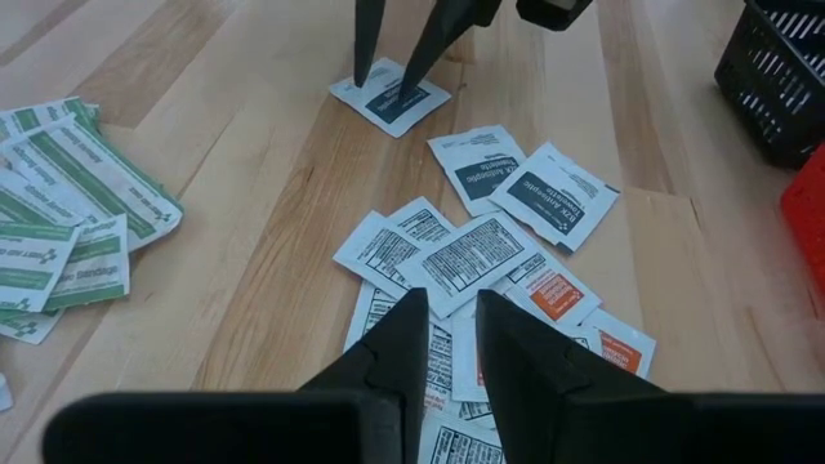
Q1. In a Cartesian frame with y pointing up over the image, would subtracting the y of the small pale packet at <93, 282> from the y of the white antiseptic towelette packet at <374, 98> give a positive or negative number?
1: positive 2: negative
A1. 1: positive

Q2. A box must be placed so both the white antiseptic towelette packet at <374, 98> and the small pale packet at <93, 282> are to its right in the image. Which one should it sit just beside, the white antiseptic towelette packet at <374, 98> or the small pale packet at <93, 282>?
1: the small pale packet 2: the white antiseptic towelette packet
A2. 1: the small pale packet

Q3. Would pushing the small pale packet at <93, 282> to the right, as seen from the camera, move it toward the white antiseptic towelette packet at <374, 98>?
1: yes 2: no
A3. 1: yes

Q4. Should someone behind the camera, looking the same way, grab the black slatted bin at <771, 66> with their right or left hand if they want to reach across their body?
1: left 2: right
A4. 1: left

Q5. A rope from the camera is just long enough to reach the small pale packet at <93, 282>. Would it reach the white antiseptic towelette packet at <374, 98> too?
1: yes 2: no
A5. 2: no

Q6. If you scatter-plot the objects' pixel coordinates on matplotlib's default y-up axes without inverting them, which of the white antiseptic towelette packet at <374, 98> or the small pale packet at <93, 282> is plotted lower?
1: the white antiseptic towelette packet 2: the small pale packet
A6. 1: the white antiseptic towelette packet

